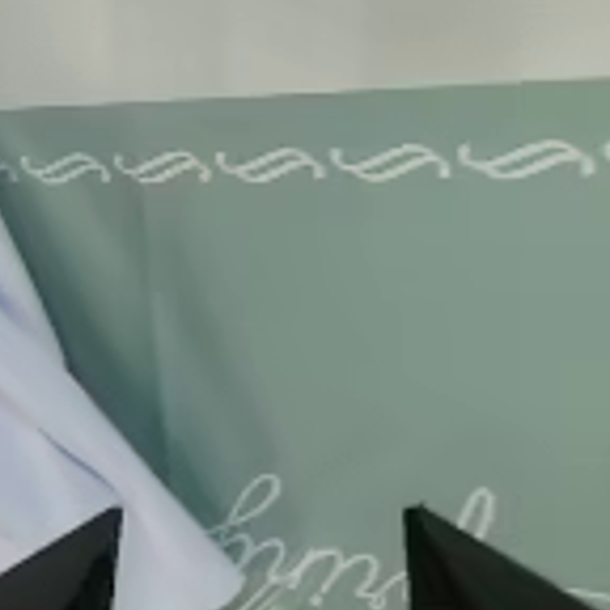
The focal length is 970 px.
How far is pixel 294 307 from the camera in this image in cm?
28.7

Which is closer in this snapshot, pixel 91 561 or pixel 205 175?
pixel 91 561

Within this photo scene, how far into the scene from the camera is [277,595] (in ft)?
1.022

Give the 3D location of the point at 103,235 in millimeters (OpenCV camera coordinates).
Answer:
(-64, -22, 308)

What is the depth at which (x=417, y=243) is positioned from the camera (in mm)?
268

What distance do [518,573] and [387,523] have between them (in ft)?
0.432

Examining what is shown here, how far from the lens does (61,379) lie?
31.2 centimetres

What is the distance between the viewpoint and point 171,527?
0.300 meters

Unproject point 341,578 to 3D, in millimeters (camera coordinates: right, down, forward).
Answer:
(11, 85, 300)

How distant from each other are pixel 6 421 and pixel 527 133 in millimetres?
194

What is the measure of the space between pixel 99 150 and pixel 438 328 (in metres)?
0.119

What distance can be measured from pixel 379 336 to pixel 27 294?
0.123m

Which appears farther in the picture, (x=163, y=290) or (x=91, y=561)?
(x=163, y=290)

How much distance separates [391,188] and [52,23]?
0.119m

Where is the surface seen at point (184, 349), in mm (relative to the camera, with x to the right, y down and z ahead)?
(-38, 14, 306)

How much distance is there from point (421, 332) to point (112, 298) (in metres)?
0.104

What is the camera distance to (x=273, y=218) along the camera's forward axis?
0.929 ft

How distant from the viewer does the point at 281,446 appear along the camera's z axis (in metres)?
0.299

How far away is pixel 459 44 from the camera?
0.252 m

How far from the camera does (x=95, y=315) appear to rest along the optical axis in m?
0.317
